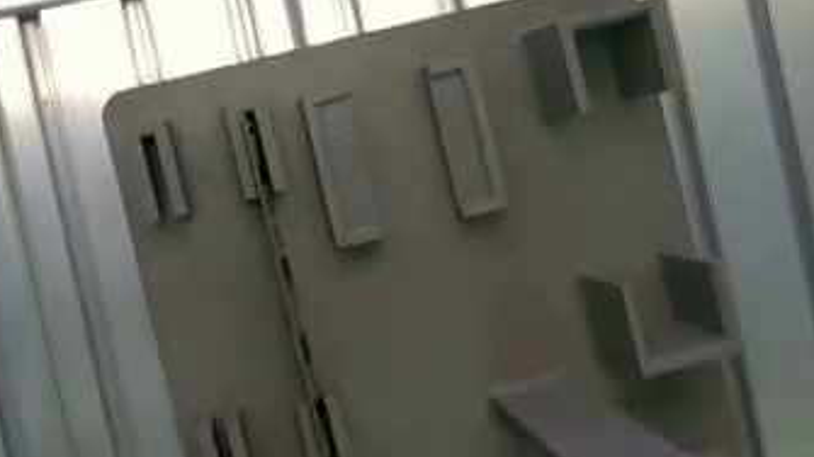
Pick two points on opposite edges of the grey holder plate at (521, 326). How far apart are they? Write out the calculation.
Physical size ≈ 20.0 cm
Edges: (176, 400), (722, 270)
Size in the image = √((722 − 176)² + (400 − 270)²) = 561 px
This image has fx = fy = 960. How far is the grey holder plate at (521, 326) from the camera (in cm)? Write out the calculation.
Depth = focal length × physical size ÷ size in the image = 960 × 20.0 ÷ 561 = 34.2 cm
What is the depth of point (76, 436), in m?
0.365
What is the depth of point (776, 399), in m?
0.375
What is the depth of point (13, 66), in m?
0.366
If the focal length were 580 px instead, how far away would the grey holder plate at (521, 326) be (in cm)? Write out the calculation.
Depth = focal length × physical size ÷ size in the image = 580 × 20.0 ÷ 561 = 20.7 cm
